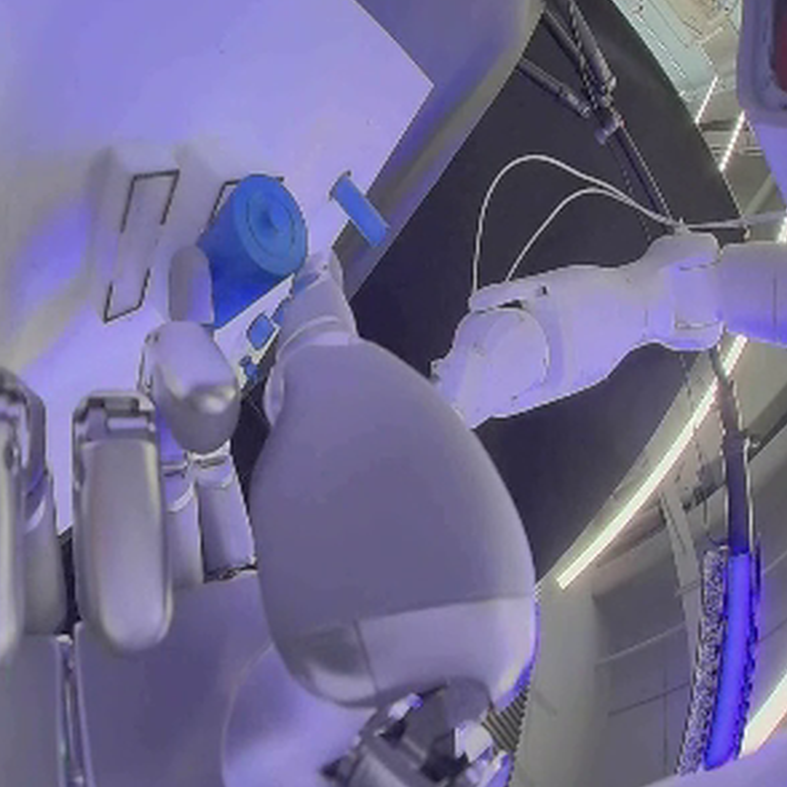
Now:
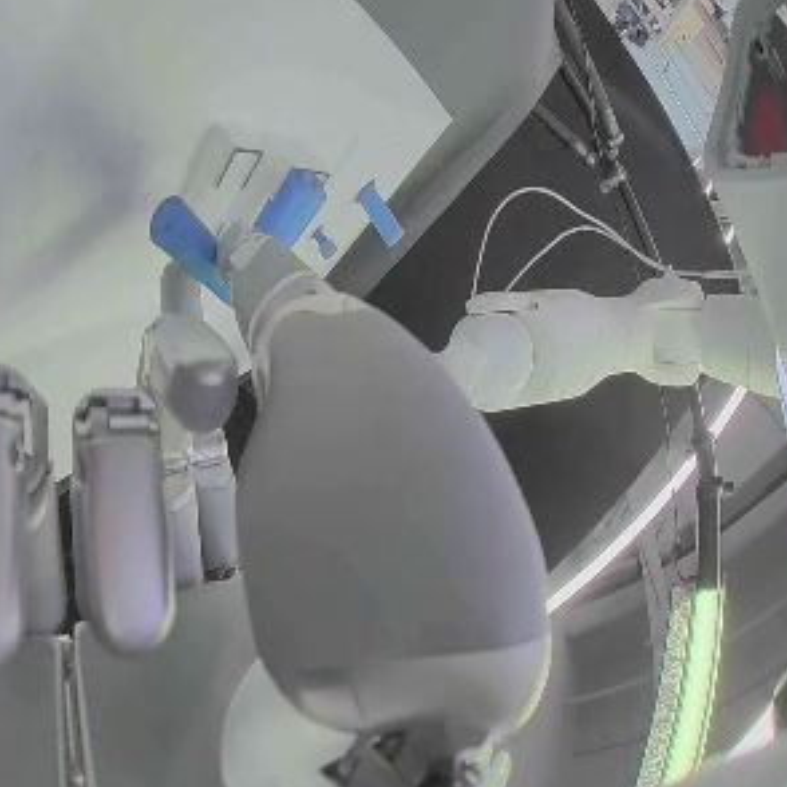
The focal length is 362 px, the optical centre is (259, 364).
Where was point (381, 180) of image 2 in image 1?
[357, 170]
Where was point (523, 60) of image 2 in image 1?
[504, 13]
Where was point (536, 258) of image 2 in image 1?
[538, 232]
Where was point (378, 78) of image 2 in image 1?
[335, 46]
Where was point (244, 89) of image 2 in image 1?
[140, 91]
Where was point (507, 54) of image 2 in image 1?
[487, 5]
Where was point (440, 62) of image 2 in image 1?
[412, 19]
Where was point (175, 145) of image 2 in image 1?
[57, 189]
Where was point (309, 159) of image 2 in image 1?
[258, 162]
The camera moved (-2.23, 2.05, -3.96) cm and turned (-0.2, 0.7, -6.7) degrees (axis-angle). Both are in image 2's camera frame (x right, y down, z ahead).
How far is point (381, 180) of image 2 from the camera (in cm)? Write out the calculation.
Match in image 1: (357, 170)
Lens distortion: too large to triangulate
Depth by eye: about 29.5 cm
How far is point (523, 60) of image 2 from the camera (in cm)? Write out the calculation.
Match in image 1: (504, 13)
Lens distortion: too large to triangulate
Depth by eye: about 29.0 cm
